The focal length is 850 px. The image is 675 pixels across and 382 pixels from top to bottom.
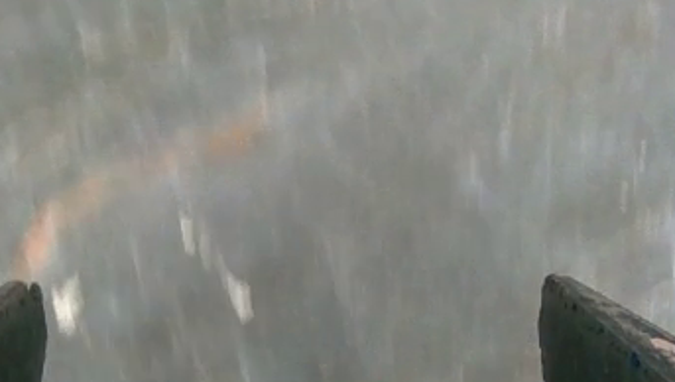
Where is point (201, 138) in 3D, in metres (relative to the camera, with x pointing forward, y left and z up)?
(0.252, 0.041, 0.015)

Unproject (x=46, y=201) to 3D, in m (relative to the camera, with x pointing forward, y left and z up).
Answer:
(0.242, 0.084, -0.003)

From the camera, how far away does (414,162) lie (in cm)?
25.4

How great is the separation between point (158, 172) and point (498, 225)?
10.0cm

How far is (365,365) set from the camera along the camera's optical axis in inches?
9.01

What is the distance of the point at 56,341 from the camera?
0.742ft

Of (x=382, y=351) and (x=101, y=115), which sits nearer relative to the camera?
(x=382, y=351)

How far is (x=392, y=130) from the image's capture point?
10.13 inches

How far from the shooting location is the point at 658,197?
254mm

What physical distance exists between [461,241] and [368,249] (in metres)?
0.027

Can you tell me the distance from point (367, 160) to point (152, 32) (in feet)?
0.261

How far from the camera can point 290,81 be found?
10.31 inches

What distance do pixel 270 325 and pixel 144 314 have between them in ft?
0.114

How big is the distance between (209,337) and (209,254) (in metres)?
0.024

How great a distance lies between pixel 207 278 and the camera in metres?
0.236

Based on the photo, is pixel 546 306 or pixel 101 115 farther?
pixel 101 115

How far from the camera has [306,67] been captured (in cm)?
26.4

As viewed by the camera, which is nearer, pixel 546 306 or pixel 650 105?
pixel 546 306

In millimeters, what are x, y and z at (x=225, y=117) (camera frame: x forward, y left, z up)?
(256, 34, 22)

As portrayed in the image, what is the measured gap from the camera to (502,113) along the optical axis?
26.2cm

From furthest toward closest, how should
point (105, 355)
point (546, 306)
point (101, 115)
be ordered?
point (101, 115), point (105, 355), point (546, 306)

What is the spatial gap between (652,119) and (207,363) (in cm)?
15.2

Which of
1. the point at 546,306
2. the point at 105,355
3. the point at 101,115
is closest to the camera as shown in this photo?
the point at 546,306
